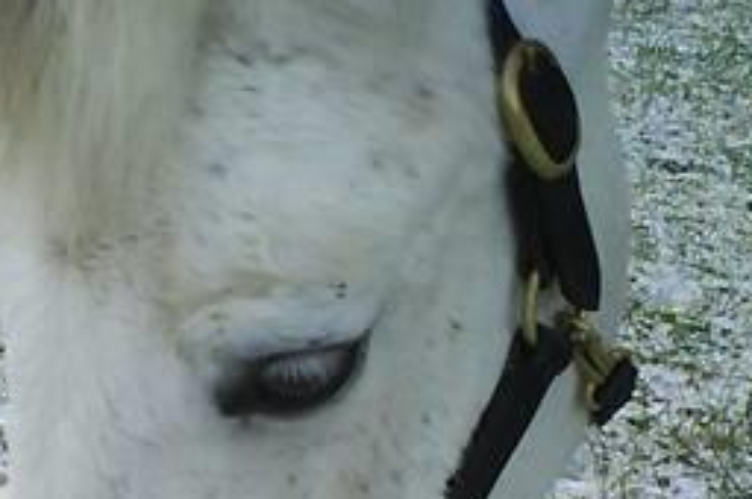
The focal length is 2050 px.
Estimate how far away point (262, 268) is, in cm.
75.1
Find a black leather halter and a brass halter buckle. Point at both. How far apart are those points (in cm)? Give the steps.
Black leather halter: at (530, 341), depth ≈ 85.0 cm
Brass halter buckle: at (524, 115), depth ≈ 80.3 cm
Gap across the image ≈ 8.9 cm
Depth gap = 85.0 − 80.3 = 4.7 cm
Total distance = √(gap across the image² + depth gap²) = √(8.9² + 4.7²) = 10.1 cm
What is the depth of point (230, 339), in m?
0.757
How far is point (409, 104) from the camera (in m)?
0.781
